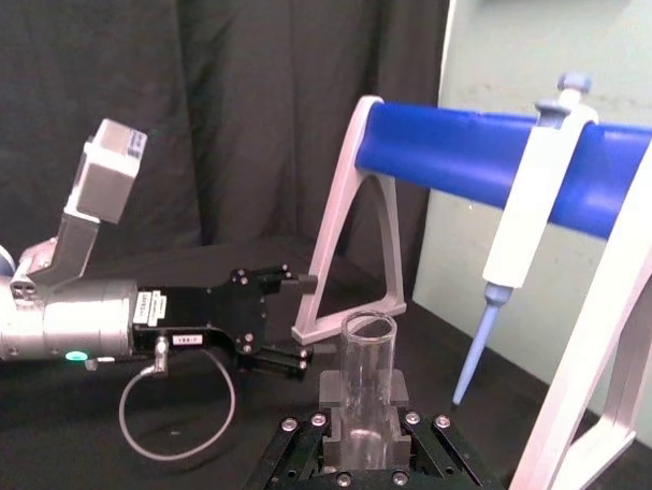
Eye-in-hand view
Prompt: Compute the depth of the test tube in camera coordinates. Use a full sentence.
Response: The camera sees the test tube at a depth of 0.132 meters.

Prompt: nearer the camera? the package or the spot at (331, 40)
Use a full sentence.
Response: This photo doesn't show any package.

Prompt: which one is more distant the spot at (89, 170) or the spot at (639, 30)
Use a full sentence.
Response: Checking the spot at (89, 170) against the spot at (639, 30), the farther from the camera turns out to be the spot at (639, 30).

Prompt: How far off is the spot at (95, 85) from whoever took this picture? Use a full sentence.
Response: The image puts the spot at (95, 85) at a depth of 0.602 meters.

